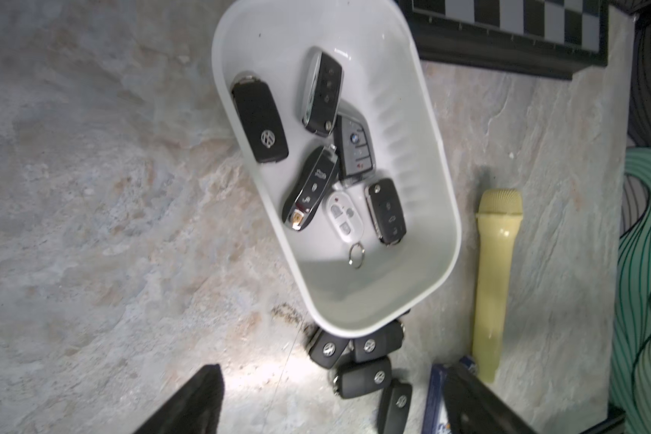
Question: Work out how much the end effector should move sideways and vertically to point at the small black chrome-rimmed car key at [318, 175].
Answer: left by 1.1 cm, then up by 2.5 cm

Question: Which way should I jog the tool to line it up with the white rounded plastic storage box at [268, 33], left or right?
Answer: left

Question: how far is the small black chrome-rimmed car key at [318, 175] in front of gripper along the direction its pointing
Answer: 16.5 cm

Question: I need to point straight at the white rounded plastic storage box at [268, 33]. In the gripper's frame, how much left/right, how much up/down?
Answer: left by 4.8 cm, then up by 12.6 cm

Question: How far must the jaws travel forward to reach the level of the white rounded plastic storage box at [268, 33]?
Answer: 17.8 cm

